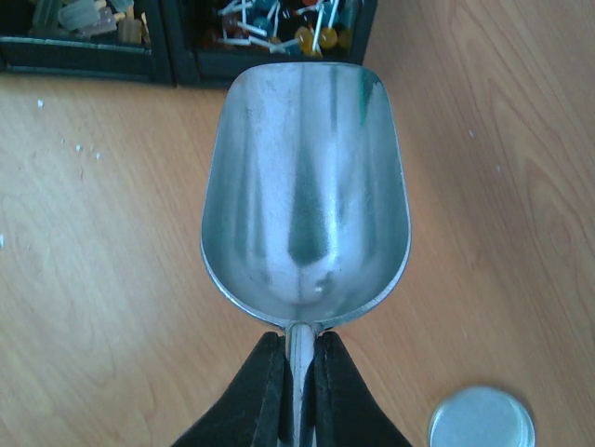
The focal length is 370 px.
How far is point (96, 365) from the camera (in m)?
0.275
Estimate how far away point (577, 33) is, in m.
0.288
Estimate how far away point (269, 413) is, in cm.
6.3
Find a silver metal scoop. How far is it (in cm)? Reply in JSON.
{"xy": [307, 239], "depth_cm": 11.8}
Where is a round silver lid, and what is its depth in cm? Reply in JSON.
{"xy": [482, 416], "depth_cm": 29.4}
